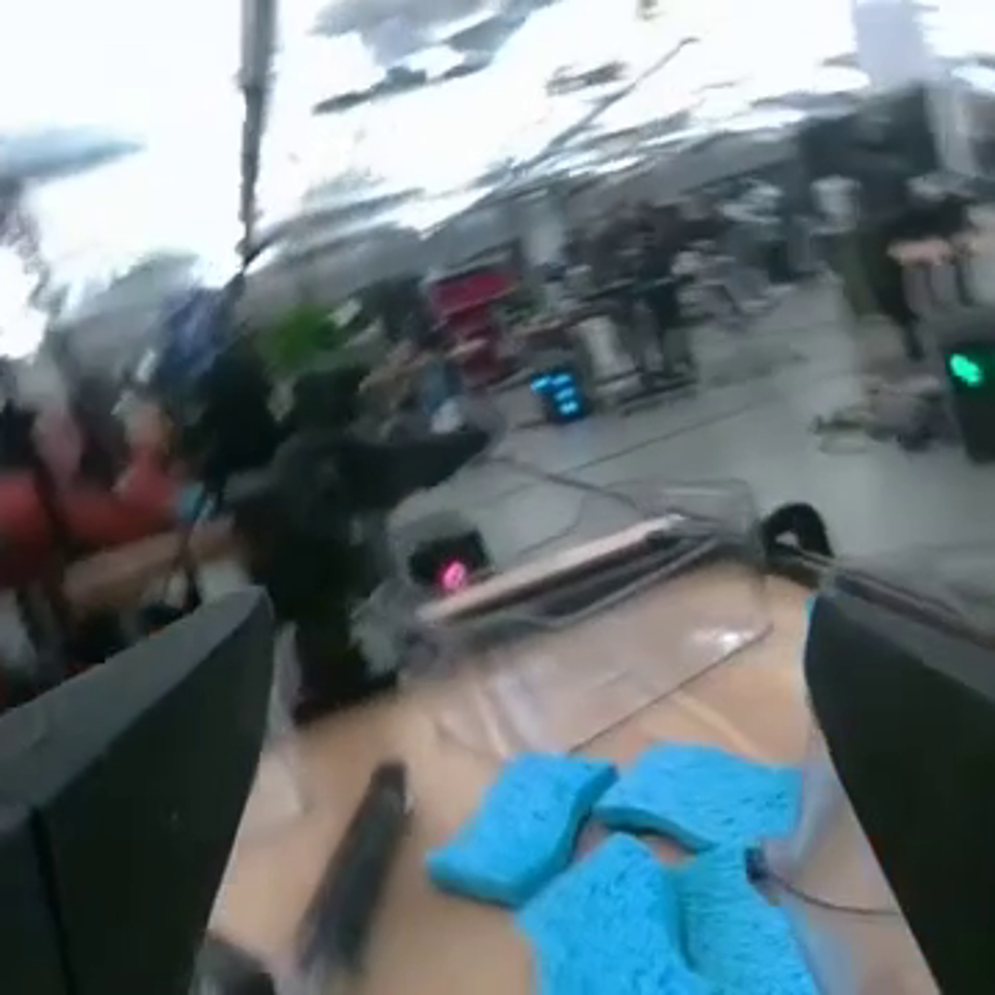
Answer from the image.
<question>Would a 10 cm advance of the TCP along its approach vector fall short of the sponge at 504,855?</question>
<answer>yes</answer>
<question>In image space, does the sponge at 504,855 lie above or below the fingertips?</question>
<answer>below</answer>
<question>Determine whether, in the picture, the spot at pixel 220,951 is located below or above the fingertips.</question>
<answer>below</answer>
